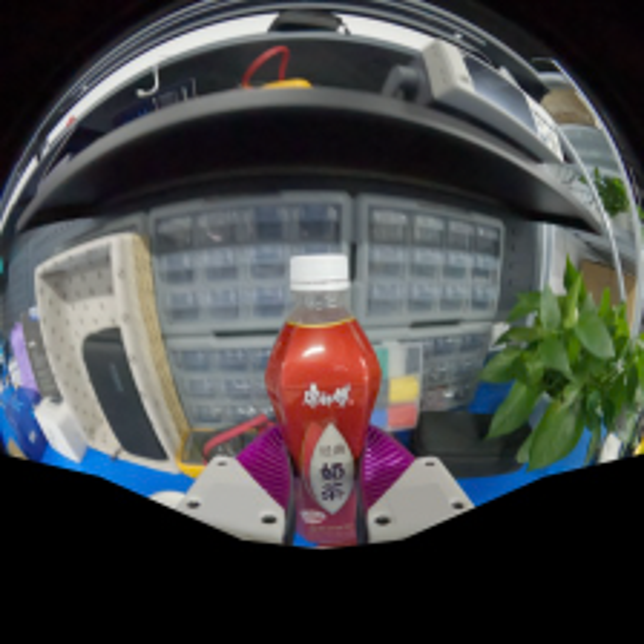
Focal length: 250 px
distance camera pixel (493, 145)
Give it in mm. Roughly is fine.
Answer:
Roughly 159 mm.
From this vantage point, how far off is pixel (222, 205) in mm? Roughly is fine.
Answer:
277 mm or so.
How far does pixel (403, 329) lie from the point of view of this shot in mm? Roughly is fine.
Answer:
Its depth is about 369 mm.
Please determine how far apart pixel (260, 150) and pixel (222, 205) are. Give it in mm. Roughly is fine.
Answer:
Close to 87 mm.
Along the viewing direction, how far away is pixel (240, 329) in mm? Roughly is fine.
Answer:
It's roughly 334 mm from the lens.
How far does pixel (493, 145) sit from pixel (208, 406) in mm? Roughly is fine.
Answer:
Close to 531 mm.
